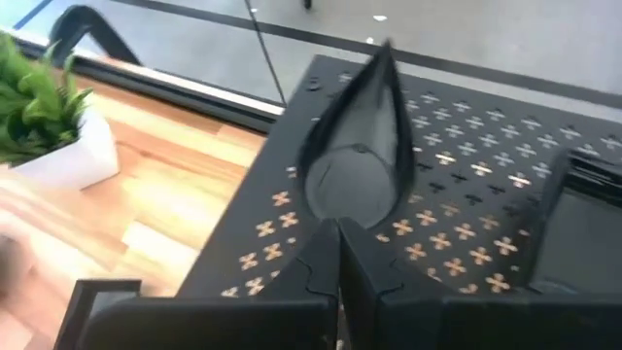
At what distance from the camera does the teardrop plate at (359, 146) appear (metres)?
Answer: 0.140 metres
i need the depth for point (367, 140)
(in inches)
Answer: 5.5 inches
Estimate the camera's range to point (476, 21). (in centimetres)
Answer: 151.6 centimetres
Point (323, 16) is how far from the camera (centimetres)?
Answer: 170.1 centimetres
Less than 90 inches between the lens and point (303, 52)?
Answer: yes
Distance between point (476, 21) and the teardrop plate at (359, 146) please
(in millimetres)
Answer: 1753 millimetres
